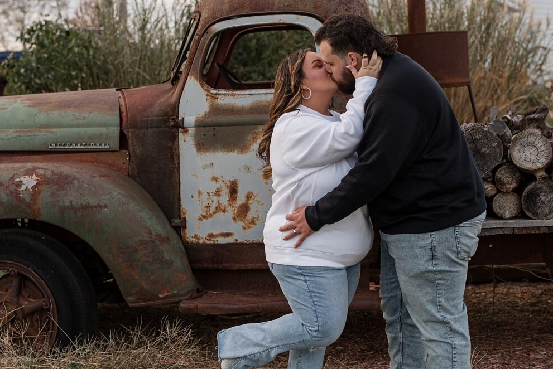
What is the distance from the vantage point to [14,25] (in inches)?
949

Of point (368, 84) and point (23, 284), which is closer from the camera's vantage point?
point (368, 84)

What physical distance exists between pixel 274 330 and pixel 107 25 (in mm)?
5828

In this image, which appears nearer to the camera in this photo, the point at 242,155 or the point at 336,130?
the point at 336,130

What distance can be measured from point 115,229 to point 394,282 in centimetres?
150

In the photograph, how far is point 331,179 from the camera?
3.01 meters

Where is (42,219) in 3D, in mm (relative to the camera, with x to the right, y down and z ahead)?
(-1232, 184, 3887)

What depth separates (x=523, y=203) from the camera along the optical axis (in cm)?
383

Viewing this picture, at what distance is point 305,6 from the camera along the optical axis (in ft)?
13.1

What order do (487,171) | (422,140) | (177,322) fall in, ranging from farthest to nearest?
(177,322) > (487,171) > (422,140)

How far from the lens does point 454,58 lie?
409 centimetres

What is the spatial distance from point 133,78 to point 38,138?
3652mm

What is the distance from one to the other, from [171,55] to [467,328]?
5647 millimetres

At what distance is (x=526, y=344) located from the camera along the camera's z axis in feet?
14.8

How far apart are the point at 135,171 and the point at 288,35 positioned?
4.56 m

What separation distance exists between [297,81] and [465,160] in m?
0.76

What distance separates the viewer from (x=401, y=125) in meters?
2.84

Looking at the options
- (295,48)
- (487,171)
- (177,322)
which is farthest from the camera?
(295,48)

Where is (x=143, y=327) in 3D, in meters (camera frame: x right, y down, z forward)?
(-0.89, 0.96, 4.93)

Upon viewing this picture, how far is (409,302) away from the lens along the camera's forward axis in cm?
310

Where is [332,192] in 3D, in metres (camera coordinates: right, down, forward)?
(0.22, 0.03, 2.91)

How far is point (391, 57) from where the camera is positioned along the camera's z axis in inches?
119

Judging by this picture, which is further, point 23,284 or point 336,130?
point 23,284
